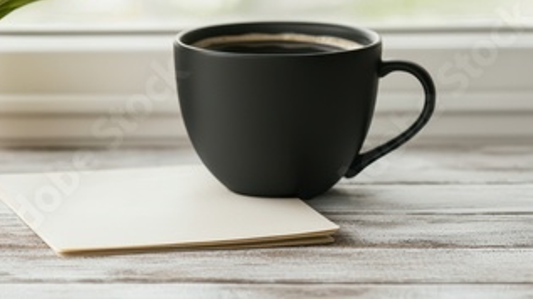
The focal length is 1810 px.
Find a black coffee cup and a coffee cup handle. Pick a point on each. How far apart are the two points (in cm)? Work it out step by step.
Black coffee cup: at (286, 103), depth: about 82.6 cm
Coffee cup handle: at (407, 131), depth: about 85.9 cm
Gap across the image: about 6.2 cm
Depth gap = 85.9 - 82.6 = 3.3 cm
Distance = sqrt(gap across the image^2 + depth gap^2) = sqrt(6.2^2 + 3.3^2) = 7.0 cm
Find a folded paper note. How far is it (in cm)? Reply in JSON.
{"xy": [153, 212], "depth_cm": 84.4}
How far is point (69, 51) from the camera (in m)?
0.98
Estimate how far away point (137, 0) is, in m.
1.01
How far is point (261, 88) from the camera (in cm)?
82.5
